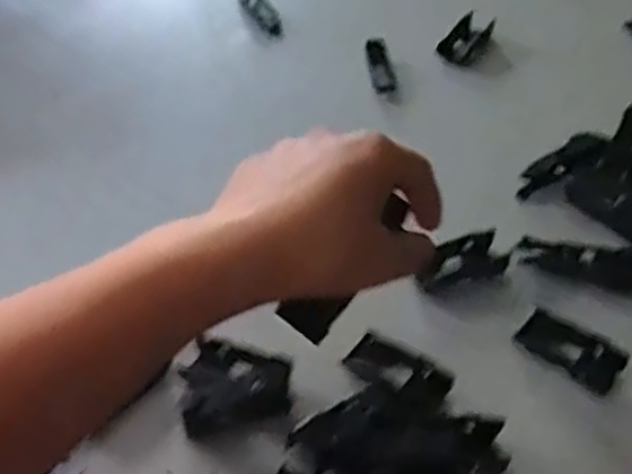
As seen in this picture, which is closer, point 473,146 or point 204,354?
point 204,354

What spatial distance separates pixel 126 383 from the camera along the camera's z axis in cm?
26.1

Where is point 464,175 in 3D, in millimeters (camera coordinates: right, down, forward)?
(94, -39, 499)

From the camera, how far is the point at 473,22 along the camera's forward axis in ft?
1.961

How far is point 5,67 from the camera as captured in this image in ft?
1.870

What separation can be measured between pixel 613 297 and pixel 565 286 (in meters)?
0.026

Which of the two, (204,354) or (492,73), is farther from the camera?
(492,73)

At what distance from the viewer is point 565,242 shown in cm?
44.4

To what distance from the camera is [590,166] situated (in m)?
0.480

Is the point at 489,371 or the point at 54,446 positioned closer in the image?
the point at 54,446

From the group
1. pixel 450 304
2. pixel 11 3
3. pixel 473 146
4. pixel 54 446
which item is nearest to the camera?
pixel 54 446

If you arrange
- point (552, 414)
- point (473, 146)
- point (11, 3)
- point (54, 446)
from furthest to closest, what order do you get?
point (11, 3)
point (473, 146)
point (552, 414)
point (54, 446)

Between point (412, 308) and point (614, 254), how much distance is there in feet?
0.394

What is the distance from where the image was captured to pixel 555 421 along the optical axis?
37.3 centimetres

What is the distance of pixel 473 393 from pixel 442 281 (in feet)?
0.227

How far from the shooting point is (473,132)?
538 mm

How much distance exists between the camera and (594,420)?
0.374 meters

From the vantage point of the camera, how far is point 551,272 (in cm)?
43.7

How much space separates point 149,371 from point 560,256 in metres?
0.261

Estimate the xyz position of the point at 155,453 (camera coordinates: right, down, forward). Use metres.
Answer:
(-0.073, 0.099, 0.365)

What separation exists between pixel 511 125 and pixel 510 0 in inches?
5.11

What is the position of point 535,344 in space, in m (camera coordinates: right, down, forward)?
(0.112, 0.055, 0.400)

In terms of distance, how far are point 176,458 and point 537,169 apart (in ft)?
0.891
